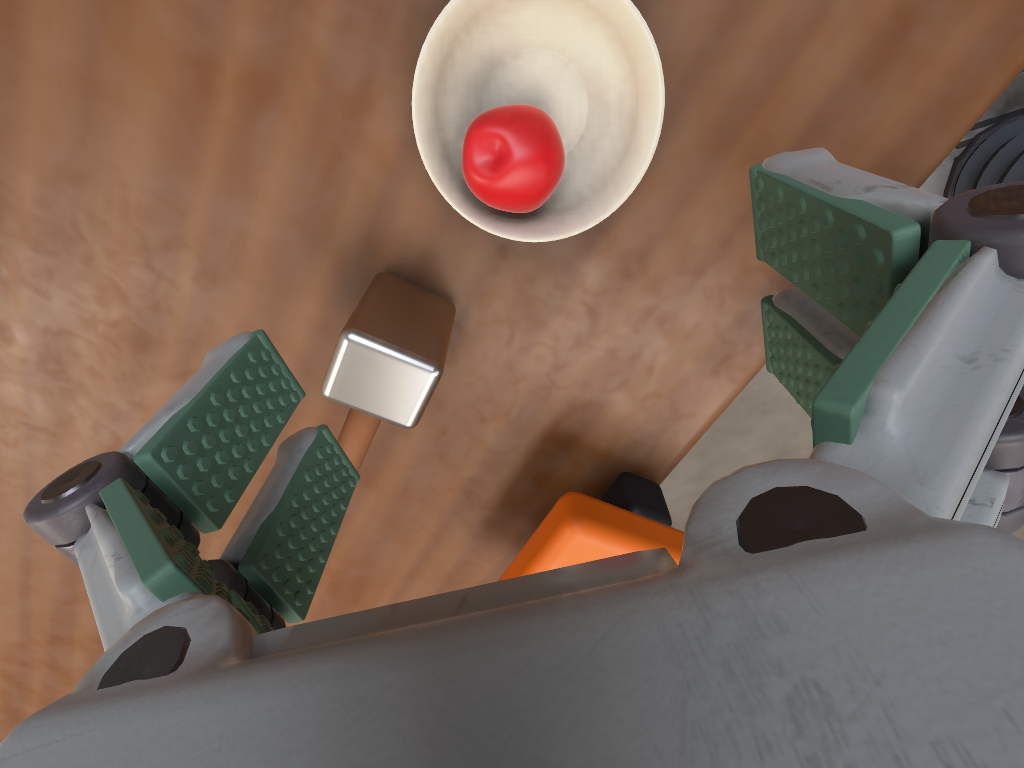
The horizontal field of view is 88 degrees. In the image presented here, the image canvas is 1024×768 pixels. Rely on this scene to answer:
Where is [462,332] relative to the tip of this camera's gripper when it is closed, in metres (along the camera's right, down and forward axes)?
(-0.044, -0.035, 0.319)

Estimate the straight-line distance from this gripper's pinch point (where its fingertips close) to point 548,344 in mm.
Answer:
327

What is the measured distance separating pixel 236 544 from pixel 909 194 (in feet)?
0.436

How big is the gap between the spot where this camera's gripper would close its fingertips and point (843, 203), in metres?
0.071

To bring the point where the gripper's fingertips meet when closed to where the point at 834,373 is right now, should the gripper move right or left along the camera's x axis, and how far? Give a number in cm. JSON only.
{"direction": "right", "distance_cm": 2.9}

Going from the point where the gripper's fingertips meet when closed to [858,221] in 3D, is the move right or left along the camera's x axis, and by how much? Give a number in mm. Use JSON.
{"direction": "right", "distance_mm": 47}

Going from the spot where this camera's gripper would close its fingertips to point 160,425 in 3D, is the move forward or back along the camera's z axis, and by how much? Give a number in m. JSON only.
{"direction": "back", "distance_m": 0.032}

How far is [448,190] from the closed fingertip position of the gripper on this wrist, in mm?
244

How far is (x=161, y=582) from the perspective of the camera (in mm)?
60

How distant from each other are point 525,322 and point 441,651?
41.3 cm

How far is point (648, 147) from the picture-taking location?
1.066ft

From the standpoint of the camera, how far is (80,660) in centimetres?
71.5

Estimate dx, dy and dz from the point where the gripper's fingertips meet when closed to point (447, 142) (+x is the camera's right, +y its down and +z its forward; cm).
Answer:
(-4.5, -15.1, 21.9)

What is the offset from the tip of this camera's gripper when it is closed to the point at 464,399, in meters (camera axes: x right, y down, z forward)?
(-0.046, 0.023, 0.356)

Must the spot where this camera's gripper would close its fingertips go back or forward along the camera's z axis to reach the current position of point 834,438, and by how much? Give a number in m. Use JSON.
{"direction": "back", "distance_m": 0.080}

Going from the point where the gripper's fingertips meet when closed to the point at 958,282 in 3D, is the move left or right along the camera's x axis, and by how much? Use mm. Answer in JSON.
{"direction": "right", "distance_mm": 45}

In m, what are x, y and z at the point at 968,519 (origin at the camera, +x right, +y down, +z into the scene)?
(0.060, 0.018, 0.070)

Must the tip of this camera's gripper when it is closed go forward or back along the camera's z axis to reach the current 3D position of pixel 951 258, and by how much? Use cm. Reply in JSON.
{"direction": "back", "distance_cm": 7.0}

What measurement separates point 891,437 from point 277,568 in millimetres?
108

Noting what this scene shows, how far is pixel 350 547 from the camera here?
593mm
